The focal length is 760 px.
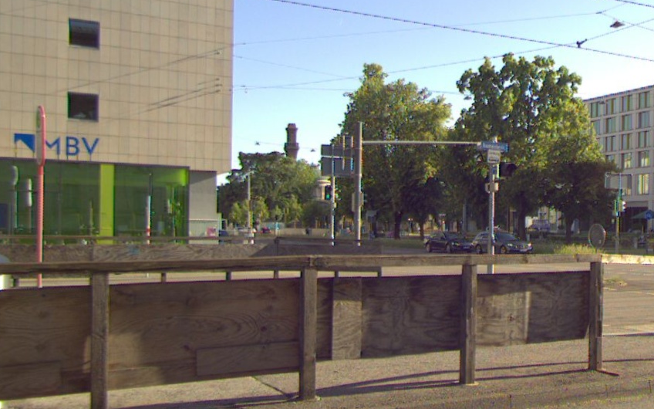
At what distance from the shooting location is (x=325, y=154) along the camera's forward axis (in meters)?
35.4

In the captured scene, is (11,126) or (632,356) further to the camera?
(11,126)

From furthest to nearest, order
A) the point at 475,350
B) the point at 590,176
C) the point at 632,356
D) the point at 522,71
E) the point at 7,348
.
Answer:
the point at 522,71 > the point at 590,176 > the point at 475,350 > the point at 632,356 > the point at 7,348

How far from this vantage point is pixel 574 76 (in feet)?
213

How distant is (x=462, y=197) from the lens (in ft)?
235

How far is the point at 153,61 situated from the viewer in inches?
1558

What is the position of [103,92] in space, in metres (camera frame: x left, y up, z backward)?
(10.34, 5.05, -38.78)

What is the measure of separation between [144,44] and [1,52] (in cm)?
603

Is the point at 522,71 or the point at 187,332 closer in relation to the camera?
the point at 187,332

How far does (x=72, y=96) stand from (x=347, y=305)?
1552 inches

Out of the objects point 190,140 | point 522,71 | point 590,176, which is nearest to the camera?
point 190,140

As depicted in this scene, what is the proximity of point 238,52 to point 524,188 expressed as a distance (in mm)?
29303

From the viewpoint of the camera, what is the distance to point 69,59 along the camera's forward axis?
38324mm

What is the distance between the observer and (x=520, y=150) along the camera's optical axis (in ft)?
201

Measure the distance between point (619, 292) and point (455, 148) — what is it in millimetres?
54572

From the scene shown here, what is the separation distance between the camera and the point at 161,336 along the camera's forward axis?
5.52 meters

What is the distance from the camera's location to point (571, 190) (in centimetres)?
5820

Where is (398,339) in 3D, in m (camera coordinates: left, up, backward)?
(-0.59, -1.05, -6.16)

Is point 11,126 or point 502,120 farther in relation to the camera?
point 502,120

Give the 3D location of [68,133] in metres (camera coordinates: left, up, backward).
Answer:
(10.56, 2.85, -34.36)

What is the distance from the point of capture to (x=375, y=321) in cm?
613

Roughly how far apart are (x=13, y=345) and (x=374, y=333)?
8.23ft

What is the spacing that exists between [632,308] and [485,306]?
7.38 m
